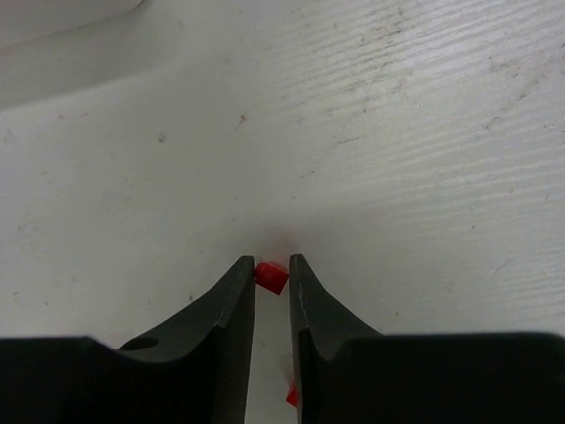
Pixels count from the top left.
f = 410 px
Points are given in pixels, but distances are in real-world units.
the spot at (521, 20) → the spot at (479, 330) length = 0.106 m
the spot at (40, 53) distance from lens = 0.162 m
distant one of the spot at (84, 211), the spot at (435, 31) = The spot at (84, 211)
range delta the spot at (40, 57) minus the spot at (521, 20) = 0.032 m
sensor-to-spot at (507, 276) distance = 0.141 m
camera range to the spot at (479, 330) = 0.146 m
measured distance the spot at (84, 211) to the spot at (435, 31) = 0.148 m
